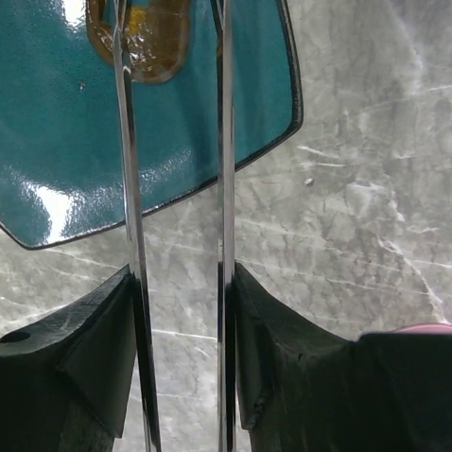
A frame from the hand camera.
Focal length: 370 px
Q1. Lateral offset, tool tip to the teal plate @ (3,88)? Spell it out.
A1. Left nine centimetres.

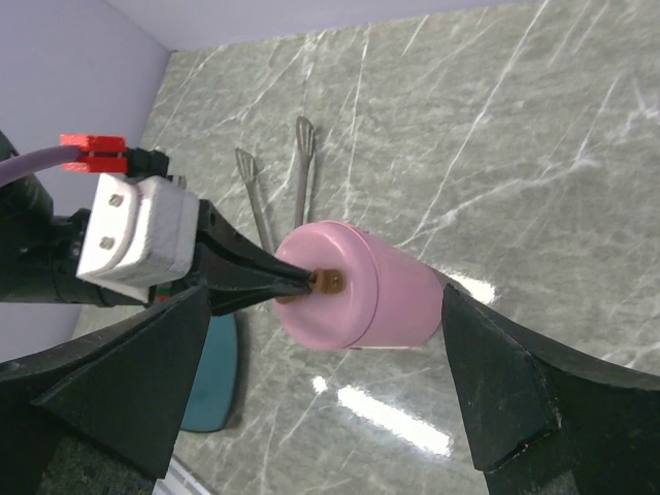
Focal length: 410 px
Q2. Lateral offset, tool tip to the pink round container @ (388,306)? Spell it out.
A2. Right five centimetres.

